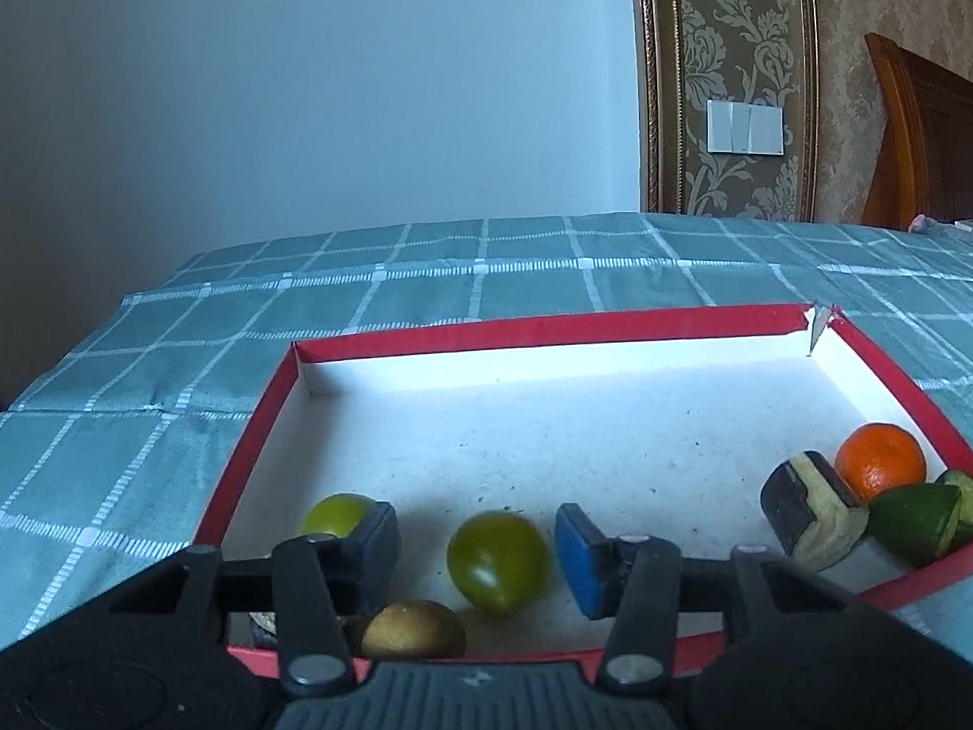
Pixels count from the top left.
To line the green tomato @ (498, 556) up vertically with the orange fruit @ (881, 458) in the picture, must the green tomato @ (498, 556) slide to the right? yes
From the camera's view, which way should the orange fruit @ (881, 458) be slid if it is meant to get closer to the green tomato @ (498, 556) sideways: right or left? left
